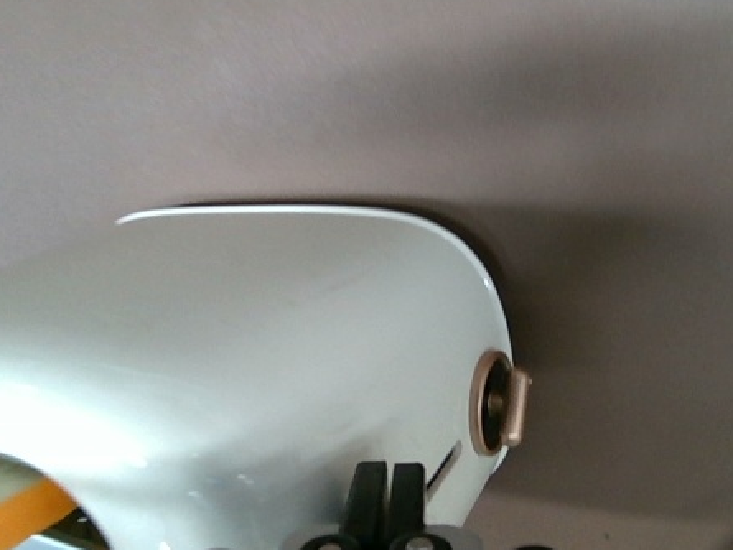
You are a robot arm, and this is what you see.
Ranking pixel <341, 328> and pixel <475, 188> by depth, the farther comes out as pixel <475, 188>.
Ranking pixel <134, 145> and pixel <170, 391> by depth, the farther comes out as pixel <134, 145>.
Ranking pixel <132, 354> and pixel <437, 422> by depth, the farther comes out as pixel <437, 422>.
